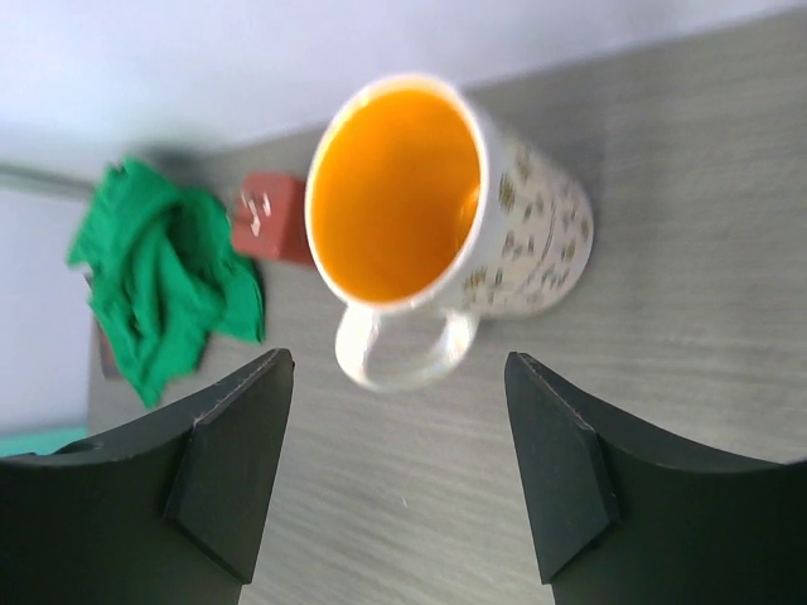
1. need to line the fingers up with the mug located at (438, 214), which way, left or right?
My answer: right.
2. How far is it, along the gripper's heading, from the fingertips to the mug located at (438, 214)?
I'd say 12.5 centimeters.
